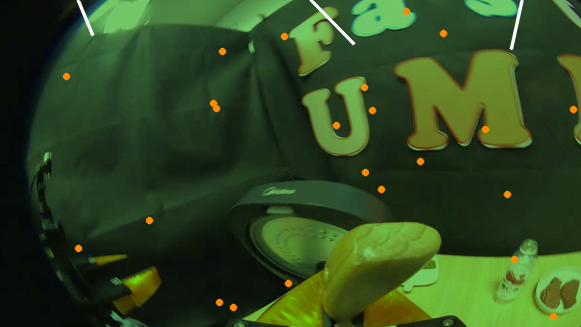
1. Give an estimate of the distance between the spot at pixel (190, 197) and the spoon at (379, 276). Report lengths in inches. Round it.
distance from the spot at pixel (190, 197) to the spoon at (379, 276) is roughly 42 inches
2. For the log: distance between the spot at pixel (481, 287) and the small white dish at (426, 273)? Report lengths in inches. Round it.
The segment joining the spot at pixel (481, 287) and the small white dish at (426, 273) has a length of 7 inches.
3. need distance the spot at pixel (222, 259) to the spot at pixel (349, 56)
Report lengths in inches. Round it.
A string stretched from the spot at pixel (222, 259) to the spot at pixel (349, 56) would measure 43 inches.
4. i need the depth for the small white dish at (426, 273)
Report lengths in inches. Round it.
The small white dish at (426, 273) lies at roughly 18 inches from the camera.
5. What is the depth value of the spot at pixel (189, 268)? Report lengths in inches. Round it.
The camera depth at the spot at pixel (189, 268) is 30 inches.
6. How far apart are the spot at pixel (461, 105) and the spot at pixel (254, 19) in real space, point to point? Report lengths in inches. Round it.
The segment joining the spot at pixel (461, 105) and the spot at pixel (254, 19) has a length of 49 inches.
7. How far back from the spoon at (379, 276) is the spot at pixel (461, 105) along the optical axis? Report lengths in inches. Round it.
The spot at pixel (461, 105) is farther from the camera than the spoon at (379, 276) by 14 inches.
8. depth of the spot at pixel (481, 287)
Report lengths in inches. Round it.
From the viewpoint of this photo, the spot at pixel (481, 287) is 11 inches away.
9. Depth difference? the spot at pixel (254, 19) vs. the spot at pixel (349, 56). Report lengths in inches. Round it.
Subtracting the depth of the spot at pixel (349, 56) from that of the spot at pixel (254, 19) gives 15 inches.
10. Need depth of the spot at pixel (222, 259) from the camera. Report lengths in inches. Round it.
The distance between the lens and the spot at pixel (222, 259) is 35 inches.
